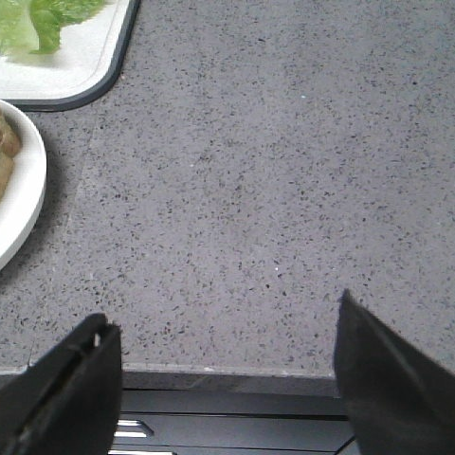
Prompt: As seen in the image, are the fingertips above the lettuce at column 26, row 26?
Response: No

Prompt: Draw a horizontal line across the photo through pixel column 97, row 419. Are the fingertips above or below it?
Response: Above

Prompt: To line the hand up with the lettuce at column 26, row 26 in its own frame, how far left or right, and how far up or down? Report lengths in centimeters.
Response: 15.6 cm to the left / 8.1 cm up

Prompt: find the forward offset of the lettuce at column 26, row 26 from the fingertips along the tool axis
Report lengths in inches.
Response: Roughly 11.9 in

